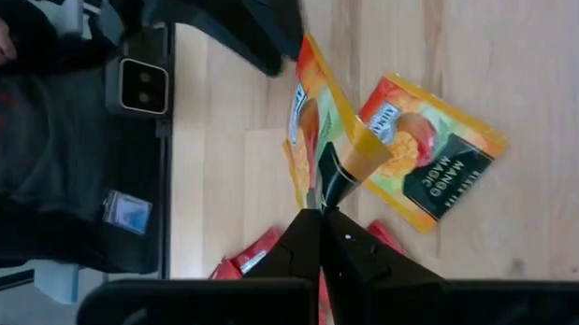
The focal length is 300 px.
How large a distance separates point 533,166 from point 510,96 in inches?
1.43

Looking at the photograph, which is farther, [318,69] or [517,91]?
[517,91]

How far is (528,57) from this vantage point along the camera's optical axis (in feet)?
0.49

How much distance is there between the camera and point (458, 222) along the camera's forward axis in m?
0.16

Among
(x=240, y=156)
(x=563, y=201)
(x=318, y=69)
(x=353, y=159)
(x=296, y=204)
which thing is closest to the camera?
(x=353, y=159)

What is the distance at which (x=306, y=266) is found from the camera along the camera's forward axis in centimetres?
6.3

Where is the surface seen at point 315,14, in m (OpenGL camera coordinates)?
(0.018, 0.104, -0.213)

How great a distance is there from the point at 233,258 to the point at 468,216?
0.17 metres

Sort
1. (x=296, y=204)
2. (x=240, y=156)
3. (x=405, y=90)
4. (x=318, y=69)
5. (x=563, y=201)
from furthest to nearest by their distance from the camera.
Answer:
1. (x=240, y=156)
2. (x=296, y=204)
3. (x=405, y=90)
4. (x=563, y=201)
5. (x=318, y=69)

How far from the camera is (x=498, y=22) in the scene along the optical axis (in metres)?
0.15

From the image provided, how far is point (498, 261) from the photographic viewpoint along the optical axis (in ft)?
0.50

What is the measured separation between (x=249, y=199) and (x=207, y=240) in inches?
2.37

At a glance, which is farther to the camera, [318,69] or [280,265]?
[318,69]

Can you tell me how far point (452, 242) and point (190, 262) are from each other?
0.21 meters

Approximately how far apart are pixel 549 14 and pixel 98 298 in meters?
0.20

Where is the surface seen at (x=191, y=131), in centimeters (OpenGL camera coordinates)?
(-9.0, 2.9, -27.8)

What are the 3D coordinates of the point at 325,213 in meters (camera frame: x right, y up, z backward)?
(0.011, -0.016, -0.098)

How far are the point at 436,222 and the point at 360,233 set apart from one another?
10.7cm

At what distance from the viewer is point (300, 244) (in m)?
0.07

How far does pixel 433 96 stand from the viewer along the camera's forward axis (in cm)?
16.8

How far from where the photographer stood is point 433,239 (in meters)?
0.17

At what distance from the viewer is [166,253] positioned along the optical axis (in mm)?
291
